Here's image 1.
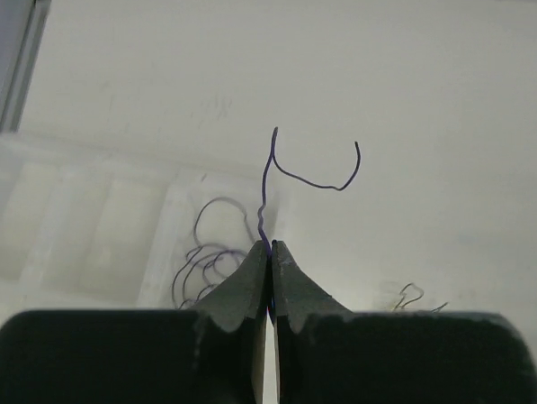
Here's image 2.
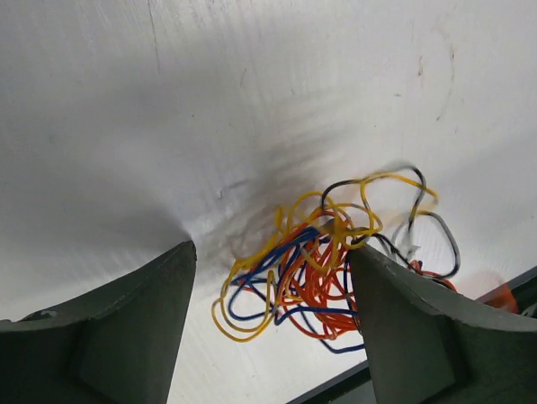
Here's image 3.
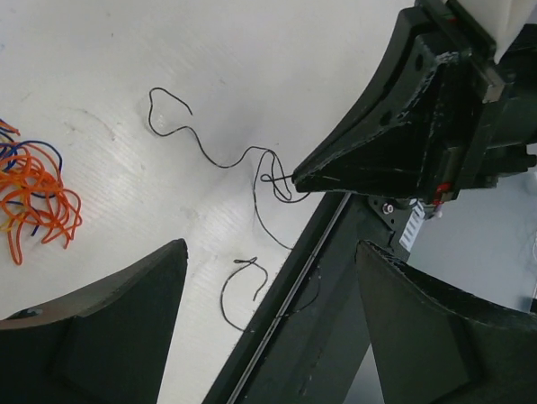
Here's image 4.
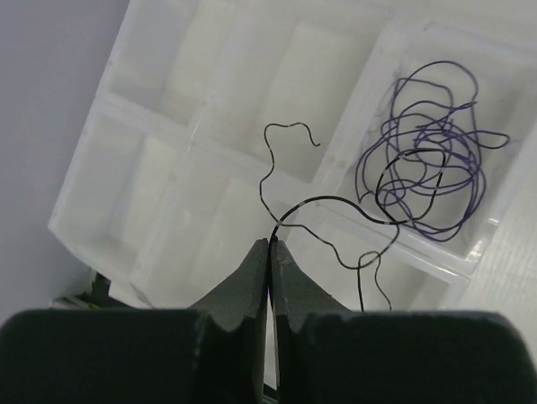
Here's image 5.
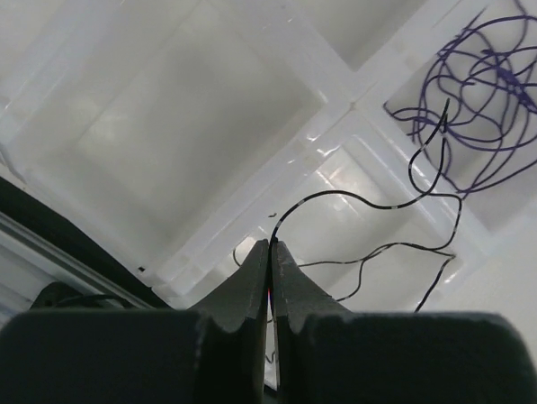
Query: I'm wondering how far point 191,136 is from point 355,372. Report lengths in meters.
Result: 0.244m.
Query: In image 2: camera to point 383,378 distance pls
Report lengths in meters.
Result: 0.103m.
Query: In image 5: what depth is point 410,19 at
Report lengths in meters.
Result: 0.169m.
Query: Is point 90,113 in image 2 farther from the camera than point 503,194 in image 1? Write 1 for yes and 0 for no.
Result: 0
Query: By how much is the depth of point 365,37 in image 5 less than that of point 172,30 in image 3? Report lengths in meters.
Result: 0.083m.
